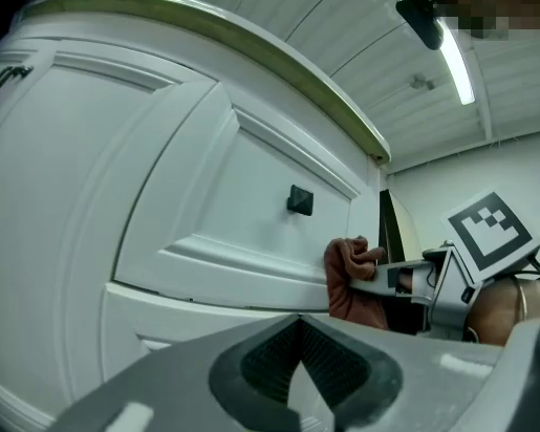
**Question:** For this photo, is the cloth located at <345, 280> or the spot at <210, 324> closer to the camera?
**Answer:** The spot at <210, 324> sits closer.

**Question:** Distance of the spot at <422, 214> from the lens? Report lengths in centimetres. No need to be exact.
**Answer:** Around 179 cm.

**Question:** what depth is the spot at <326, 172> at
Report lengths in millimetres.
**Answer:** The spot at <326, 172> sits about 214 mm away.

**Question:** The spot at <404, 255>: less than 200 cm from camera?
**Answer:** Yes

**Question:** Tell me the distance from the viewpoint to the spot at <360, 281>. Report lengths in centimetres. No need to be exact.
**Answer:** The depth is 15 cm.

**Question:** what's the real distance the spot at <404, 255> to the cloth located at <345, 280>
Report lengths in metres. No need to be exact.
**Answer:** Approximately 1.73 m.

